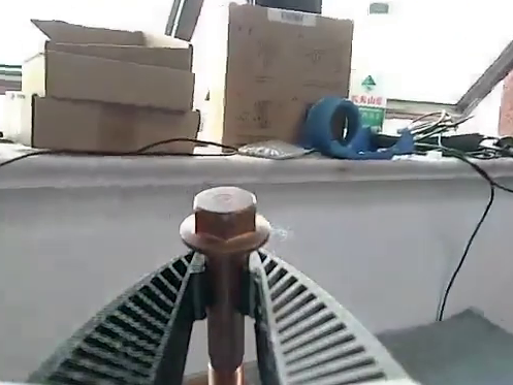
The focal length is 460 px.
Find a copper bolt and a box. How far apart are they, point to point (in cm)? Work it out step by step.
Copper bolt: pixel (226, 245), depth ≈ 12.8 cm
Box: pixel (288, 60), depth ≈ 57.8 cm
Difference across the image ≈ 18.8 cm
Depth difference = 57.8 - 12.8 = 45.0 cm
Total distance = √(difference across the image² + depth difference²) = √(18.8² + 45.0²) = 48.8 cm
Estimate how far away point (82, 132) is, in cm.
44.0
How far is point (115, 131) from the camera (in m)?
0.46
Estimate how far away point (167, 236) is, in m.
0.52
